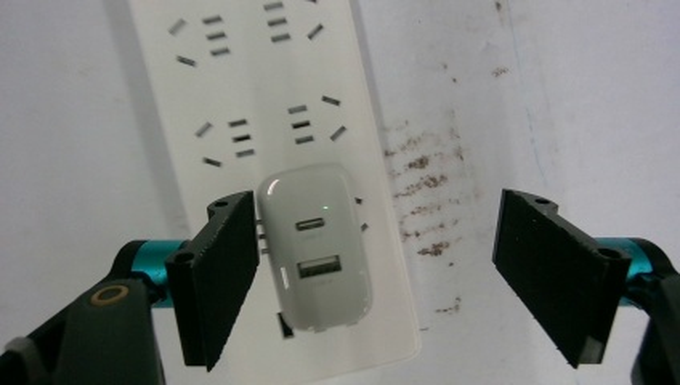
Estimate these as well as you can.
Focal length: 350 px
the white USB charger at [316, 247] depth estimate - 14.0 centimeters
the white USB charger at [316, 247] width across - 3.8 centimeters
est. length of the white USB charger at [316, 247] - 6.6 centimeters
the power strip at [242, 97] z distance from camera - 14.2 centimeters
